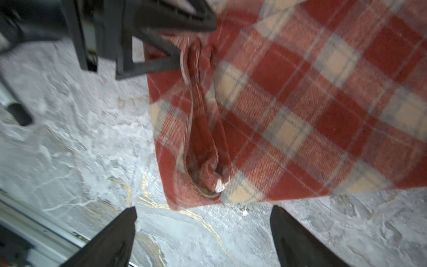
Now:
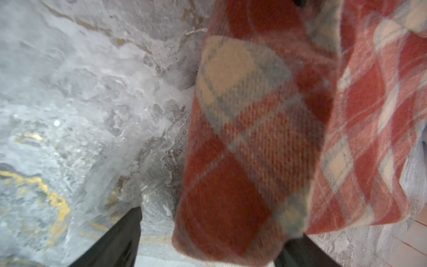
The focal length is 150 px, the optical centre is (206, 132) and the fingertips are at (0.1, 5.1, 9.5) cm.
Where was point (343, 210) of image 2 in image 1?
[310, 171]
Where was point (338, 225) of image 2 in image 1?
[312, 187]
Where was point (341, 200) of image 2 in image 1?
[304, 162]
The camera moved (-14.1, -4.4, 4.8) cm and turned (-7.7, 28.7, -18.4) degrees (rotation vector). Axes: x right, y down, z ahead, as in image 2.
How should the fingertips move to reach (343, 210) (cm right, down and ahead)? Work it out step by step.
Match in image 1: (310, 171)
Lens distortion: small
Without the rotation = (310, 171) rotated by (7.7, -28.7, 18.4) degrees = (211, 160)
Shift in x = 211 - 343 = -132 px
Pixels from centre = 211 - 206 = 5 px
Depth = (focal length * move right - pixels from centre * move ahead) / shift = (150 * (-14.1) - 5 * 4.8) / (-132) = (-2115 - 24) / (-132) = -2139 / (-132) = 16.2 cm
Right of the camera ~ 14.9 cm
Down from the camera ~ 7.9 cm
Offset = (right, down, depth) - fingertips = (14.9, 7.9, 16.2) - (0.1, 5.1, 9.5) = (14.8, 2.8, 6.7) cm
If I closed now, would that point be between the fingertips? no
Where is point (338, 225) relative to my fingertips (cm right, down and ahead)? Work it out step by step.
Match in image 1: (312, 187)
Lens distortion: small
Without the rotation = (312, 187) rotated by (7.7, -28.7, 18.4) degrees = (208, 172)
Shift in x = 208 - 338 = -130 px
Pixels from centre = 208 - 206 = 2 px
Depth = (focal length * move right - pixels from centre * move ahead) / shift = (150 * (-14.1) - 2 * 4.8) / (-130) = (-2115 - 9.6) / (-130) = -2124.6 / (-130) = 16.3 cm
Right of the camera ~ 14.4 cm
Down from the camera ~ 9.5 cm
Offset = (right, down, depth) - fingertips = (14.4, 9.5, 16.3) - (0.1, 5.1, 9.5) = (14.3, 4.4, 6.8) cm
If I closed now, would that point be between the fingertips? no
